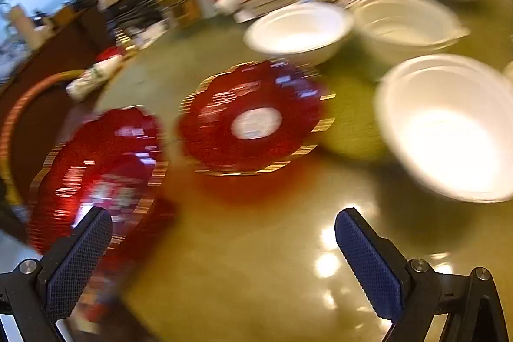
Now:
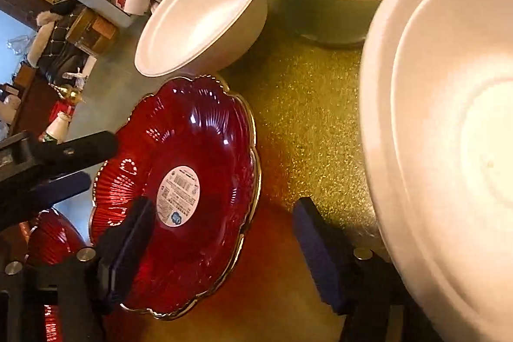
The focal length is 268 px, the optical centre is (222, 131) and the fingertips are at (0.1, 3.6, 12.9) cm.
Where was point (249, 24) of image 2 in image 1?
[329, 52]
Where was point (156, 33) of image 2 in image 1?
[261, 29]
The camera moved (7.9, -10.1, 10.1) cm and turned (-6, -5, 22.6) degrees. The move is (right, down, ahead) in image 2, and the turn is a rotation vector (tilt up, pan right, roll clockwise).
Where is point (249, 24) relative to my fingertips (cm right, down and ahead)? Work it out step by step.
In image 1: (329, 52)
Lens distortion: too large to triangulate
Depth by eye ≈ 16.5 cm
Right of the camera ≈ 1.8 cm
Down from the camera ≈ -7.0 cm
Offset = (right, down, depth) - fingertips = (1.8, -7.0, 16.5) - (0.1, 3.6, 12.9) = (1.7, -10.6, 3.6) cm
If I closed now, would that point be between the fingertips? no
